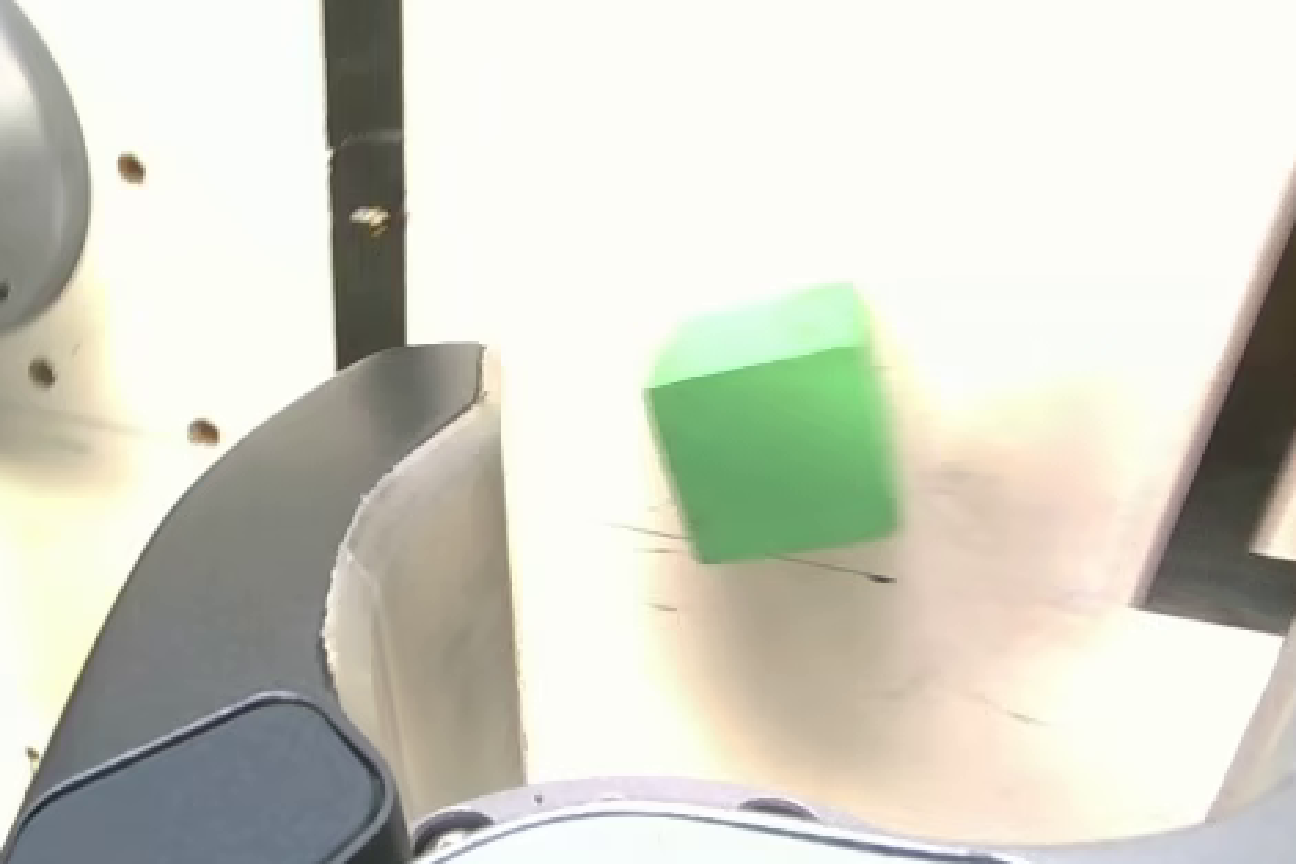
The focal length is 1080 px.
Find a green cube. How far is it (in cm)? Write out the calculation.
Pixel: (766, 405)
Endpoints: (661, 451), (884, 404)
Span in pixels = √((884 − 661)² + (451 − 404)²) = 228 px
True span ≈ 4.2 cm
Distance = focal length × true span / span in pixels = 1080 × 4.2 / 228 = 19.9 cm
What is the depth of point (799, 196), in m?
0.218
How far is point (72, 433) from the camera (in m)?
0.304
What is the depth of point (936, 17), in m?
0.197
